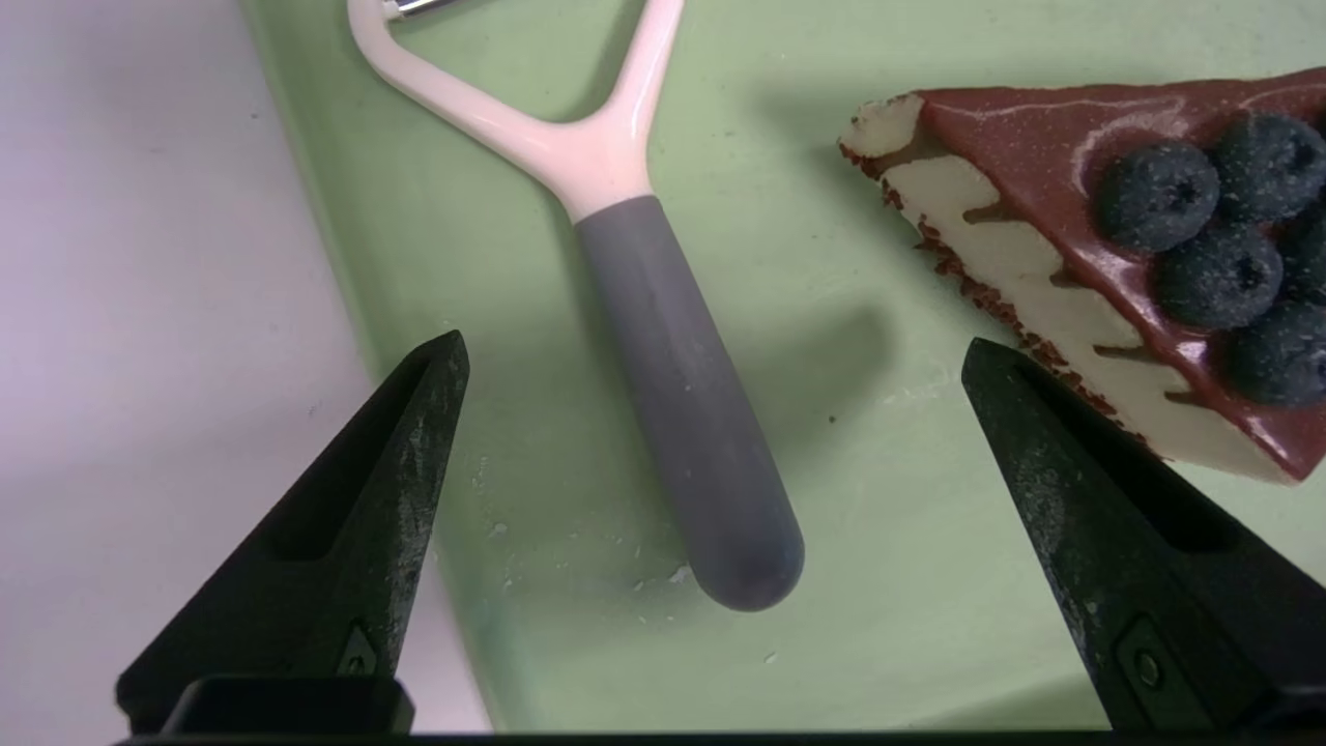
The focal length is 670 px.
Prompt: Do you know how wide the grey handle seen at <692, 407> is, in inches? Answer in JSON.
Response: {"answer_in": 0.8}

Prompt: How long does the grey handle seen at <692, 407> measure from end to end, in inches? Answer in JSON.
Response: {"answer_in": 3.3}

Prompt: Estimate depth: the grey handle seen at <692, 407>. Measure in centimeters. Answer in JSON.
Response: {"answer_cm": 12.8}

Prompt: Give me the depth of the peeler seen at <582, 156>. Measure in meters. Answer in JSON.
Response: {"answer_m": 0.129}

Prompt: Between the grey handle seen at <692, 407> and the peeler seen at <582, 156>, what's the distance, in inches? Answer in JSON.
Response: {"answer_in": 2.1}

